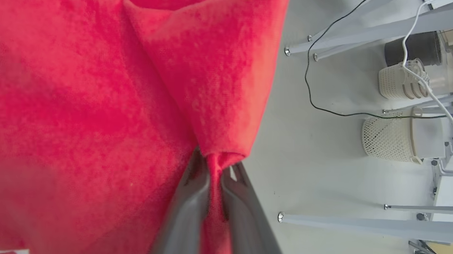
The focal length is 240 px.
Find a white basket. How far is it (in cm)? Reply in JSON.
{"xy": [387, 132], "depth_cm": 124.5}
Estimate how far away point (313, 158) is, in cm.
108.5
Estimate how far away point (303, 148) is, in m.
1.052
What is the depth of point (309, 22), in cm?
119.3
